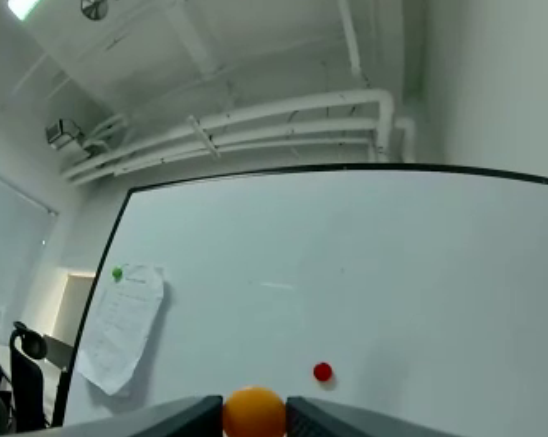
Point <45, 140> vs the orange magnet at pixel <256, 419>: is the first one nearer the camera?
No
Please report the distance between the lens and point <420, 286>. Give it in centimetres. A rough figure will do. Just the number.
38
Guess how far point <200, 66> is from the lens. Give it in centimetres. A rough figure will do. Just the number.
217
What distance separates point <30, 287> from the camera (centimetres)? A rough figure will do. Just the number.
196
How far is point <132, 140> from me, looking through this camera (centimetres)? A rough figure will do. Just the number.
228
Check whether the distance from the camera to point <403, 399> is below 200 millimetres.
No
